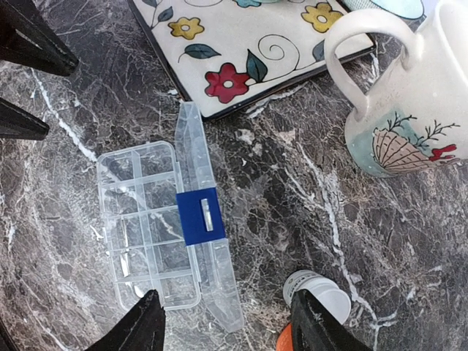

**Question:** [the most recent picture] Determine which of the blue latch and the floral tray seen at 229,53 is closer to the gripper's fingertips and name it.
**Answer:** blue latch

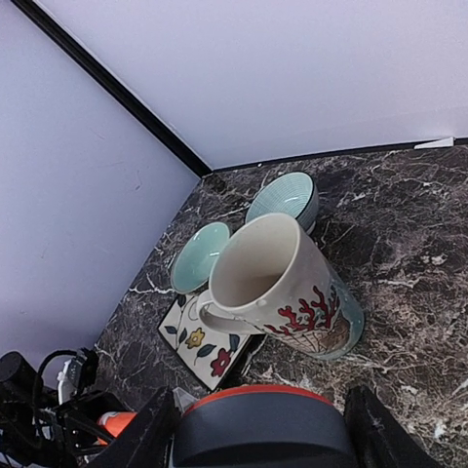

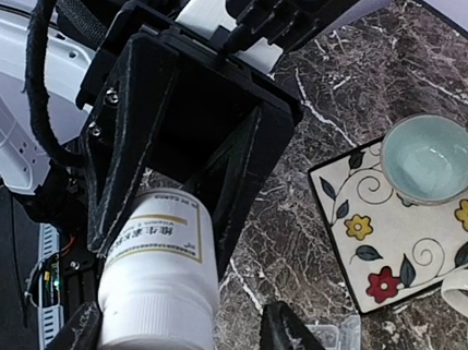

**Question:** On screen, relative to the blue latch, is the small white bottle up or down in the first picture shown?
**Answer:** down

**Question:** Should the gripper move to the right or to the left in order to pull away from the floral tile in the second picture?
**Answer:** right

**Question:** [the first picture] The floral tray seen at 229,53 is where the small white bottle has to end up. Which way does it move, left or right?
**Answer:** left

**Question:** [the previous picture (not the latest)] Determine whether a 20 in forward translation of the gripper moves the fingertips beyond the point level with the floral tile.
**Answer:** Yes.

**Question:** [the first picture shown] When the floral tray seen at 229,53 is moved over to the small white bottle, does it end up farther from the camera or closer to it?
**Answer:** closer

